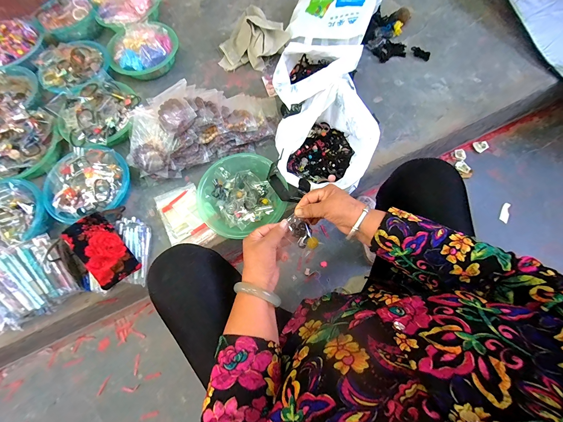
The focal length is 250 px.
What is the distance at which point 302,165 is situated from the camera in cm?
72.3

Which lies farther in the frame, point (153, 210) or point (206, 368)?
point (153, 210)

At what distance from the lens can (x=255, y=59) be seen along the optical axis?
87.2 centimetres

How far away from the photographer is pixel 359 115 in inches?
23.42

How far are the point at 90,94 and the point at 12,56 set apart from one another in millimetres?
394

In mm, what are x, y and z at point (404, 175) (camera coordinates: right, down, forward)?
(232, -66, 475)

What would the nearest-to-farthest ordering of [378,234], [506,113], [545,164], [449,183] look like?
[378,234] → [449,183] → [506,113] → [545,164]

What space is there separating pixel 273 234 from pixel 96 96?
74.7cm

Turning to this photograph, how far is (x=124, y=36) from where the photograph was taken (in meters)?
0.855

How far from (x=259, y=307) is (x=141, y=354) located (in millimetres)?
646

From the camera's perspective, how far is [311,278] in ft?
2.739

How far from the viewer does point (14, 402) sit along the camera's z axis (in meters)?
0.759

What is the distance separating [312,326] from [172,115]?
2.016ft

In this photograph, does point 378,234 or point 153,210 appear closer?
point 378,234

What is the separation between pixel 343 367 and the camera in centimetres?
23.7

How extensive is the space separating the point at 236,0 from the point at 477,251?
1.248m

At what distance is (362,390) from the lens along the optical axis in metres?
0.212

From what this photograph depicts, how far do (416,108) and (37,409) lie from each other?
1.496m

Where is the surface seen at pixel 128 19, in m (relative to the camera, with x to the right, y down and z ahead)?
(-0.549, -0.688, 0.903)

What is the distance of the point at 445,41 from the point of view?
35.94 inches

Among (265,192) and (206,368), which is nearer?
(206,368)

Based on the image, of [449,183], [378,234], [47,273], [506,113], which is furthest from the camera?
[506,113]

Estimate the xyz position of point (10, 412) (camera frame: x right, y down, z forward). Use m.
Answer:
(-0.807, 0.601, 0.750)
